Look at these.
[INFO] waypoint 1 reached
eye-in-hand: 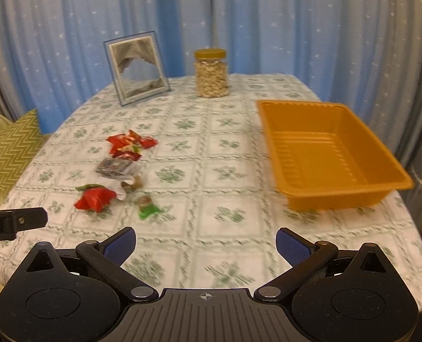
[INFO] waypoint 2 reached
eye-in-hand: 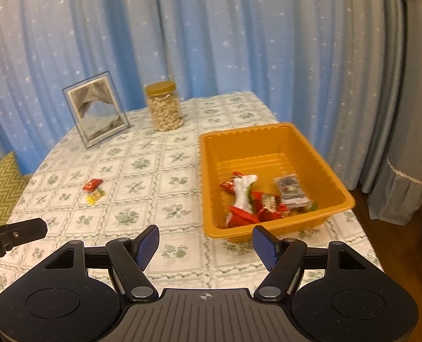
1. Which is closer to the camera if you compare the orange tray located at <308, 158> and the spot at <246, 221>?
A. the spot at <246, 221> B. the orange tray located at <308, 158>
A.
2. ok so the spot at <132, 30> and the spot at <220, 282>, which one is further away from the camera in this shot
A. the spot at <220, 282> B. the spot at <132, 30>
B.
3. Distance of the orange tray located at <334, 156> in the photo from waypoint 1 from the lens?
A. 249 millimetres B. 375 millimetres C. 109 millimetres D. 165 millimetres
B.
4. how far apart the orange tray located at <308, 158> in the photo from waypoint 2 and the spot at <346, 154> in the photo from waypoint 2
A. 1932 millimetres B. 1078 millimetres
B.
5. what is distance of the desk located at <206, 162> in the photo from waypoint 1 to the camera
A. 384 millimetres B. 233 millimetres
A.
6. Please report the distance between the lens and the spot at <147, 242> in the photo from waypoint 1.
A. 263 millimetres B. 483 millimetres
A.
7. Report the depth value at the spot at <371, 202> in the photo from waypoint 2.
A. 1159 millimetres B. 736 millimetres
A.
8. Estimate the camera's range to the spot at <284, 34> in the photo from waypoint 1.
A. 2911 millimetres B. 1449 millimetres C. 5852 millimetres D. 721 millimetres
D.
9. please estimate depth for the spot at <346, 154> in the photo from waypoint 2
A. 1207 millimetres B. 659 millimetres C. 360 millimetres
A.
